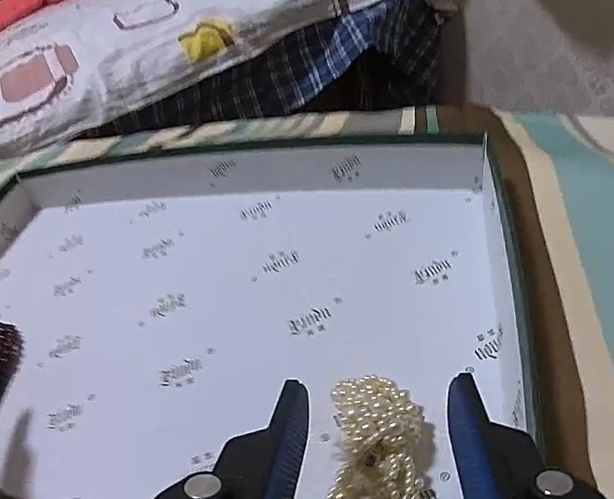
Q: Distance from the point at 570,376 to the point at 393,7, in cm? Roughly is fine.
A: Just about 75 cm.
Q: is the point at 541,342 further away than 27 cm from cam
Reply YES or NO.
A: NO
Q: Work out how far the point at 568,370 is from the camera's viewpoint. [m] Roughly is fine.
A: Around 0.16 m.
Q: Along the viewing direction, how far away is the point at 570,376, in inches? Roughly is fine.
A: It's roughly 6 in from the lens.
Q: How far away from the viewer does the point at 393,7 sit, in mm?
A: That's 742 mm.
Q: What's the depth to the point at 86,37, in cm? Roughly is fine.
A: 69 cm.
